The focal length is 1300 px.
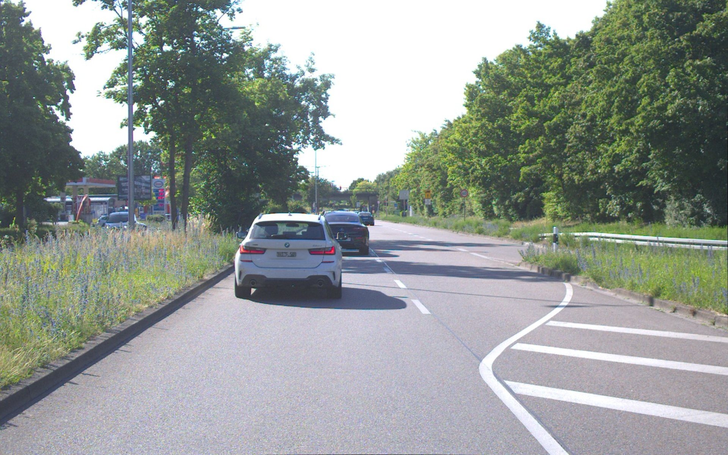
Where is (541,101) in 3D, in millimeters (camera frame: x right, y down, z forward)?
(10501, -7023, 75932)

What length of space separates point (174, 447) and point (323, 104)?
203 feet

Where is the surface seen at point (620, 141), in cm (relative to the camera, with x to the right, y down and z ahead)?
(1246, -389, 6260)

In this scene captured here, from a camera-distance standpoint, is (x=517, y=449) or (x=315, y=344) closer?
(x=517, y=449)

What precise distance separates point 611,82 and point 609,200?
11.7 metres

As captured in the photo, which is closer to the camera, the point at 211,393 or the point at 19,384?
the point at 19,384

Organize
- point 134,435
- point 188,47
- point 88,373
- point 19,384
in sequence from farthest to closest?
1. point 188,47
2. point 88,373
3. point 19,384
4. point 134,435

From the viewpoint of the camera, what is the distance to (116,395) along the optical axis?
1046 centimetres

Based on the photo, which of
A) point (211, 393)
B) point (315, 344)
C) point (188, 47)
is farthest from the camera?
point (188, 47)

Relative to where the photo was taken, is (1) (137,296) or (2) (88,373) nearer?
(2) (88,373)

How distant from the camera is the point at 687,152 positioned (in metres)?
55.4

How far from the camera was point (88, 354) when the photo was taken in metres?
12.4

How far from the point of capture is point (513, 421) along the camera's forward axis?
31.1 feet

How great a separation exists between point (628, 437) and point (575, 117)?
62.1 metres

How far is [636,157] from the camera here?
5556cm

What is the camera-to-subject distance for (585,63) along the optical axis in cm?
7066

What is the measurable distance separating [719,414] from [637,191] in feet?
171

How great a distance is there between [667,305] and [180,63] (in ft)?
80.3

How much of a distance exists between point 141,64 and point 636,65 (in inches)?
1112

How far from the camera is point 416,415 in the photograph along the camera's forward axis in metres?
9.68

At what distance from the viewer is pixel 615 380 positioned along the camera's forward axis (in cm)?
1183

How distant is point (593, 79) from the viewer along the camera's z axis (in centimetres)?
6120

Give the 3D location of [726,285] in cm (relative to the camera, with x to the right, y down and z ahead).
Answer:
(540, 92, 1922)
